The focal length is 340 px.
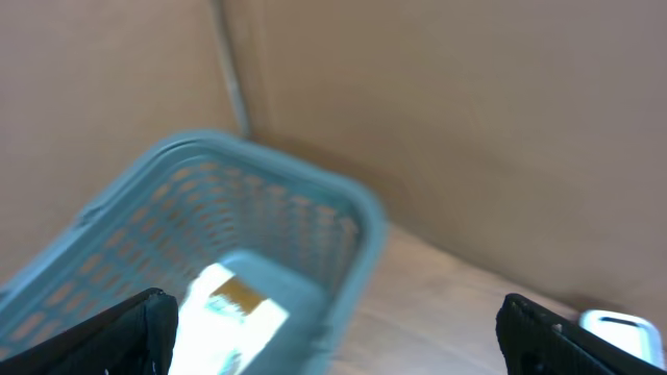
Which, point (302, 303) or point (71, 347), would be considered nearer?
point (71, 347)

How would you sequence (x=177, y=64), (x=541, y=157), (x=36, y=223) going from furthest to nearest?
(x=177, y=64) > (x=36, y=223) > (x=541, y=157)

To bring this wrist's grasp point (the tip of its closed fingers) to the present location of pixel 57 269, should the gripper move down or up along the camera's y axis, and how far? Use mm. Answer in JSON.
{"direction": "down", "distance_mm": 49}

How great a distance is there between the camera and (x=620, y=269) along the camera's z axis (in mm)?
478

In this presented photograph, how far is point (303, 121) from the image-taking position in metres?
0.628

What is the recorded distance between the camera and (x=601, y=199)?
417 millimetres

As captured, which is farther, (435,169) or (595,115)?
(435,169)

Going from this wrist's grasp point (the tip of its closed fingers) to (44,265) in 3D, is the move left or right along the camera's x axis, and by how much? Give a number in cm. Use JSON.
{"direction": "left", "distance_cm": 28.6}

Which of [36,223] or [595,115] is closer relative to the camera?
[595,115]

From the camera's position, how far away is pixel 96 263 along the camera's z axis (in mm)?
379

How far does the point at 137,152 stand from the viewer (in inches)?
22.65

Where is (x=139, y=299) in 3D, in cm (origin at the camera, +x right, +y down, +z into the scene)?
(-4.8, 2.8, 8.3)

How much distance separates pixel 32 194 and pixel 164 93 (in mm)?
241

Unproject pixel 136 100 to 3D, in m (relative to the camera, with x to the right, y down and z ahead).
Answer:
(-0.317, -0.141, 0.536)

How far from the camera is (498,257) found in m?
0.601

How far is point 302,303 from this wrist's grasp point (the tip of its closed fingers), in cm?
48.3

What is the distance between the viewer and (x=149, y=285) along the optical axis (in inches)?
18.12

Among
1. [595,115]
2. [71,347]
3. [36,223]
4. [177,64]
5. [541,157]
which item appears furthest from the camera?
[177,64]

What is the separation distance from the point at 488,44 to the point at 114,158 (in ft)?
1.848

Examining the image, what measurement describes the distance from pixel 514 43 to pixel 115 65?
1.717 ft

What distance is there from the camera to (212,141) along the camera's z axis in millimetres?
428

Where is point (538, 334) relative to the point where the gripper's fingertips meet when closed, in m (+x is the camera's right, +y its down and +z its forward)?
(0.048, 0.000, -0.018)

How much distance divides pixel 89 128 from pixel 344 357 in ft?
1.692

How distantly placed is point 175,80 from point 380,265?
0.492 meters

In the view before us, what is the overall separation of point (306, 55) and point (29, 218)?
0.456 metres

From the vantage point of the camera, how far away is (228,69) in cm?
65.4

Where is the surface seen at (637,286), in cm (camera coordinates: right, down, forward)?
(43.9, 14.3, 48.5)
